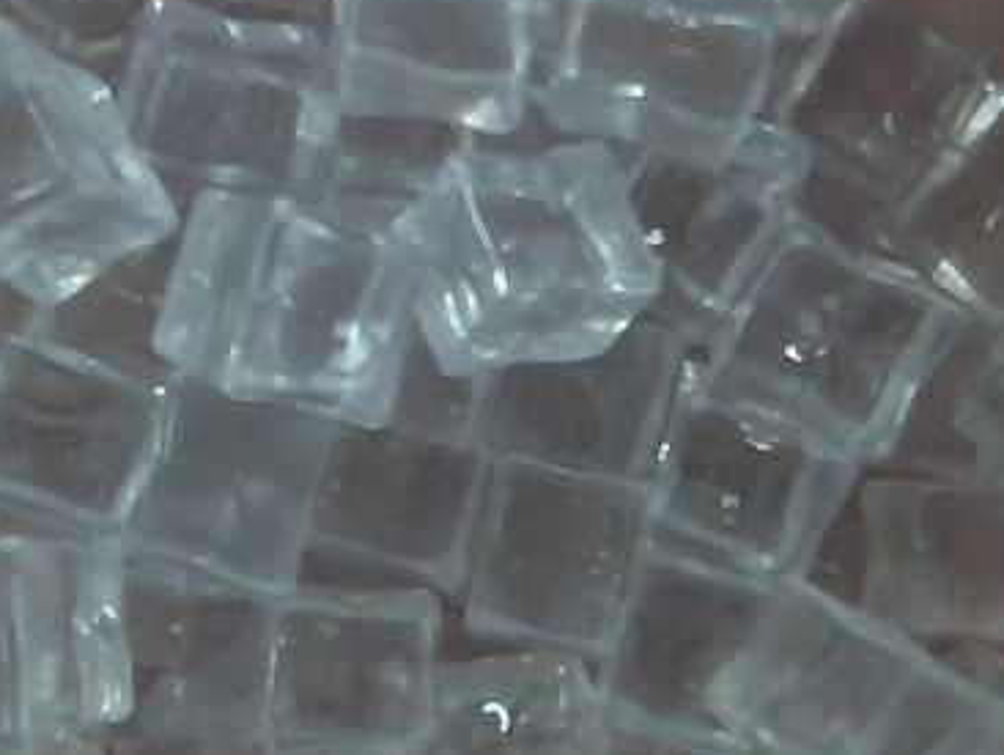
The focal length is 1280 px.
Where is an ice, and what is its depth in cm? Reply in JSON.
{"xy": [539, 262], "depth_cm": 15.0}
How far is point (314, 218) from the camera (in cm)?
14.9
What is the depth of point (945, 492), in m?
0.158
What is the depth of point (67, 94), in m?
0.141
